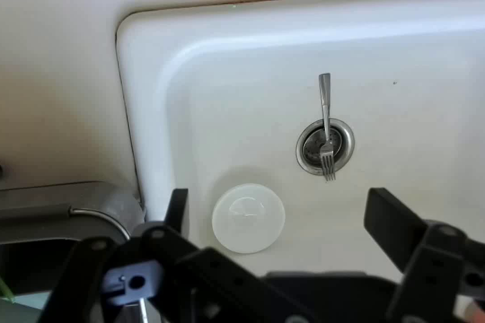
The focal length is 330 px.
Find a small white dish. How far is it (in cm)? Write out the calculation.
Position in the image: (249, 218)
Edge pixels: (222, 245), (274, 192)
Size in the image = sqrt((274 - 222)^2 + (245 - 192)^2) = 74 px
Actual size ≈ 14.2 cm
Depth = focal length * actual size / size in the image = 330 * 14.2 / 74 = 63.3 cm
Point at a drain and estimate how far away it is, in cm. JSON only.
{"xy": [348, 152], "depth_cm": 63.8}
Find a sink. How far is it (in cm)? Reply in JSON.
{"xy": [146, 112], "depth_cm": 36.4}
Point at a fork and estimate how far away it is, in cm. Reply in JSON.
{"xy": [325, 123], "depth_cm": 61.3}
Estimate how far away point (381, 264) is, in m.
0.661
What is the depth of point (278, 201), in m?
0.624
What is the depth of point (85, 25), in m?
0.350
